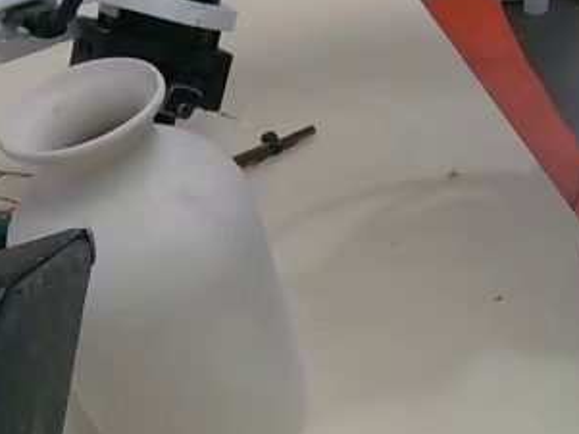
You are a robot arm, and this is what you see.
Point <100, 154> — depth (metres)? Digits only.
0.196

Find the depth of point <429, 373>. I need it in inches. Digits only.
11.2

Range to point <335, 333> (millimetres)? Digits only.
307

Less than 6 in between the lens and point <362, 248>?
no

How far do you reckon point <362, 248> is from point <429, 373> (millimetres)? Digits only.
74

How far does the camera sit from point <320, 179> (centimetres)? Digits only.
38.5

